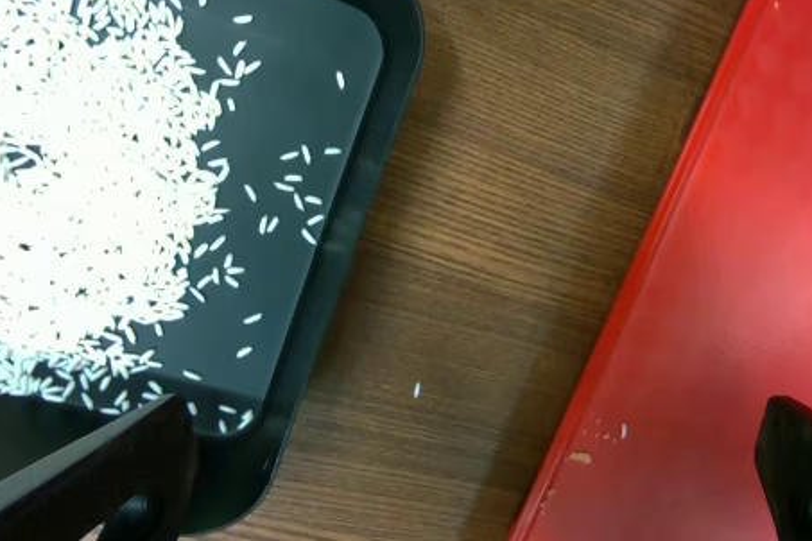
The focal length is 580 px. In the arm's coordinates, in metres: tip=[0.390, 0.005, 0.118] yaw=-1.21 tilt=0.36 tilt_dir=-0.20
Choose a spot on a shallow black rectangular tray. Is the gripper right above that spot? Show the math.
Shallow black rectangular tray: pixel (364, 131)
Spot straight below the gripper: (414, 258)
Error right in the image ≈ -0.017 m
Error up in the image ≈ 0.047 m
Image right, in the arm's axes = (cos(yaw), sin(yaw)) = (cos(-1.21), sin(-1.21)) = (0.353, -0.936)
Image up, in the arm's axes = (-sin(yaw), cos(yaw)) = (0.936, 0.353)
Move = error right × image right + error up × image up = -0.017 × (0.353, -0.936) + 0.047 × (0.936, 0.353) = (0.038, 0.033) m
New position = tip + move = (0.390, 0.005) + (0.038, 0.033) = (0.428, 0.038) m
Distance to move = √(0.038² + 0.033²) = 0.050 m
Lined up (within 0.02 m)? 0.050 ≥ 0.02, so no
